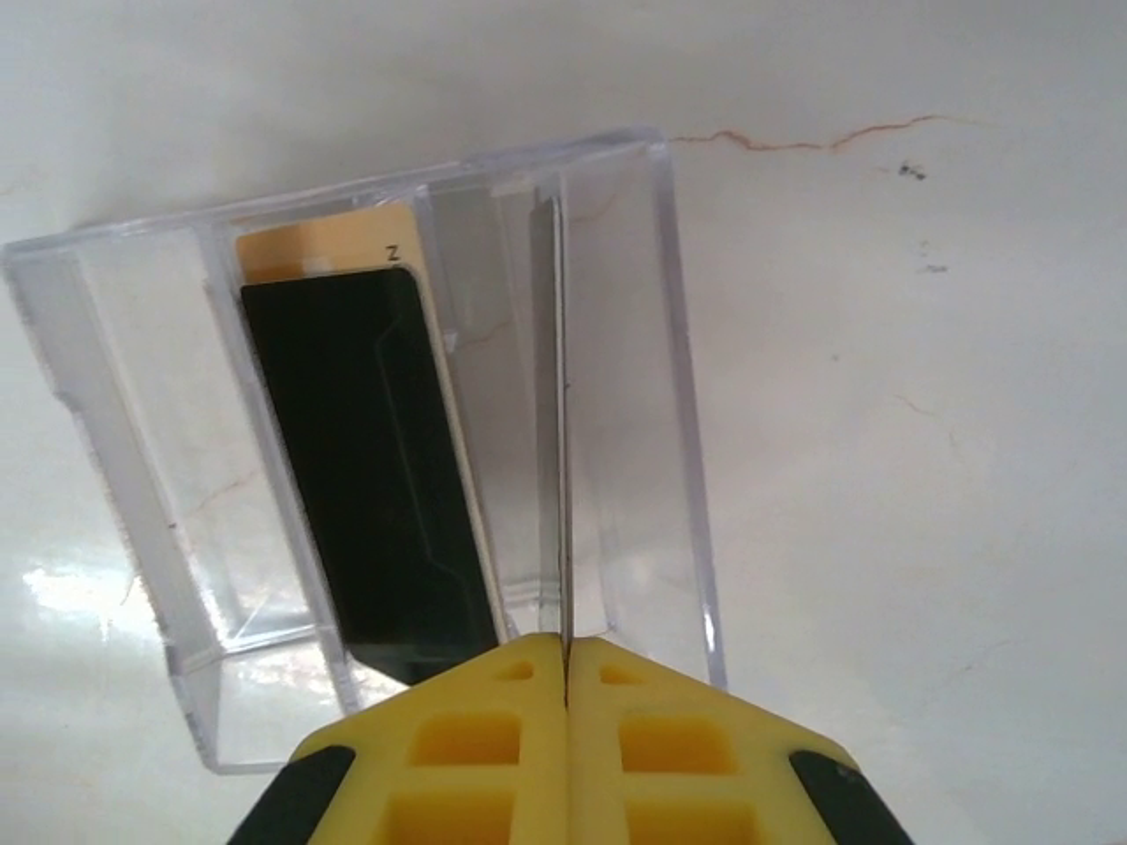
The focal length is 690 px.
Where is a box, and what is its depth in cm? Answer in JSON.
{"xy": [530, 263], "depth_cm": 15.3}
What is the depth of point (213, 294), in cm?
15.1
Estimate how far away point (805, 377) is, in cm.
16.9
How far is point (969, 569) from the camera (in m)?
0.190
